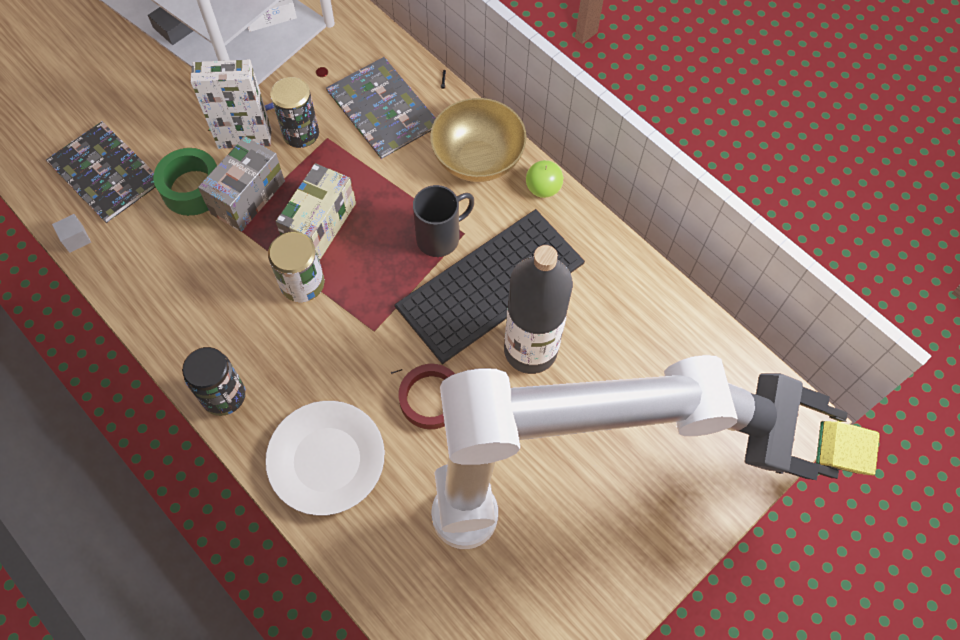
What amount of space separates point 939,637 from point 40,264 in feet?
8.006

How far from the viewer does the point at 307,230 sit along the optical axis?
1492mm

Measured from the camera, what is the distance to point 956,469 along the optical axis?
2.291m

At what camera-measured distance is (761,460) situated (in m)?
1.204

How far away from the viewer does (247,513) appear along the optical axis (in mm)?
2221

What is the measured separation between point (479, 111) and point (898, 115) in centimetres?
167.8

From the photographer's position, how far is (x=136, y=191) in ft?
5.256

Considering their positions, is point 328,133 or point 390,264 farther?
point 328,133

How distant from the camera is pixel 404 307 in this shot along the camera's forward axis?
150.9 centimetres

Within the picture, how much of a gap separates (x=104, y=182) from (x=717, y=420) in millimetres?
1120

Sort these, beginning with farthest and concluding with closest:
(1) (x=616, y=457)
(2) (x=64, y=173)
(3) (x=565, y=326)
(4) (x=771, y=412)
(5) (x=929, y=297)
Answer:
(5) (x=929, y=297)
(2) (x=64, y=173)
(3) (x=565, y=326)
(1) (x=616, y=457)
(4) (x=771, y=412)

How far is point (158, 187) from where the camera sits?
156.2cm

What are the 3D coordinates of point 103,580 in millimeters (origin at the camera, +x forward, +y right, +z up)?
(1032, -420, -291)

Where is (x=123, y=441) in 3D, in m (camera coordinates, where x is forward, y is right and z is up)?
(2.293, -0.885, -0.302)

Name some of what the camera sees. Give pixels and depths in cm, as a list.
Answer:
- cube [71, 233]: 153.3 cm

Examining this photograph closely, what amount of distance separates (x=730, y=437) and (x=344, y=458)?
1.963 feet

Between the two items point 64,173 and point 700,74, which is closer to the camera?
point 64,173

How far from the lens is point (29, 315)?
2435 millimetres
